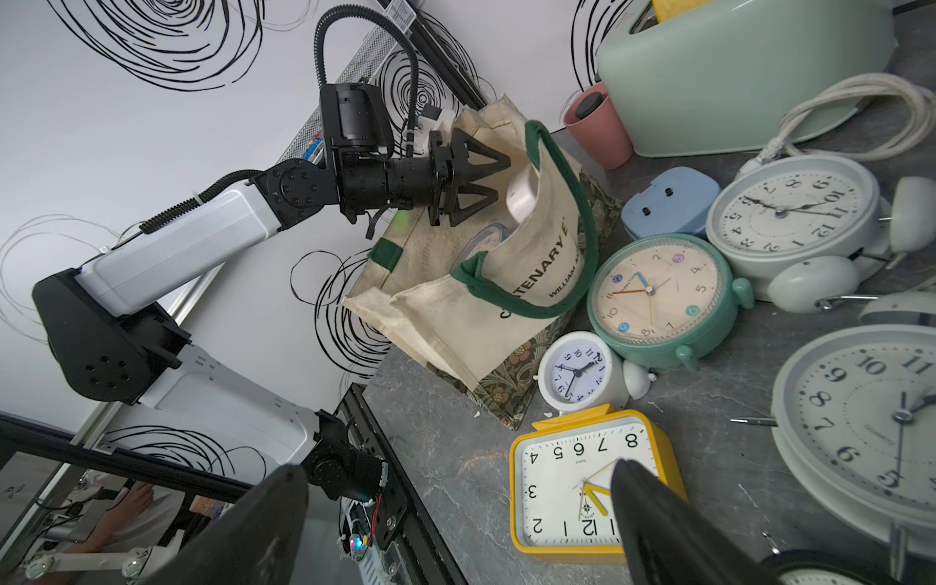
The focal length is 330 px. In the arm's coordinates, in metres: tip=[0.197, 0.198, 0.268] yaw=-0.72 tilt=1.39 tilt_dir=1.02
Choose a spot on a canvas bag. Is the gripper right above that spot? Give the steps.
Canvas bag: pixel (471, 323)
Going straight down, the gripper lands: below the image
Offset right in the image: about -0.088 m
Offset up in the image: about 0.193 m
Image right, in the arm's axes = (cos(yaw), sin(yaw)) = (cos(-0.72), sin(-0.72)) = (0.752, -0.659)
Image up, in the arm's axes = (-sin(yaw), cos(yaw)) = (0.659, 0.752)
Move = offset right * image right + offset up * image up = -0.088 * (0.752, -0.659) + 0.193 * (0.659, 0.752) = (0.061, 0.203) m
Goal = tip + move = (0.197, 0.198) + (0.061, 0.203) = (0.258, 0.401) m
Distance to move = sqrt(0.061^2 + 0.203^2) = 0.212 m
Lined up (within 0.02 m)? 0.212 >= 0.02, so no
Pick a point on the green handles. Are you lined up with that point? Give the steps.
Green handles: pixel (587, 221)
Going straight down, the gripper lands: below the image
Offset right in the image: about 0.047 m
Offset up in the image: about 0.278 m
Image right, in the arm's axes = (cos(yaw), sin(yaw)) = (cos(-0.72), sin(-0.72)) = (0.752, -0.659)
Image up, in the arm's axes = (-sin(yaw), cos(yaw)) = (0.659, 0.752)
Move = offset right * image right + offset up * image up = 0.047 * (0.752, -0.659) + 0.278 * (0.659, 0.752) = (0.219, 0.178) m
Goal = tip + move = (0.197, 0.198) + (0.219, 0.178) = (0.416, 0.376) m
Distance to move = sqrt(0.219^2 + 0.178^2) = 0.282 m
Lined up (within 0.02 m)? 0.282 >= 0.02, so no
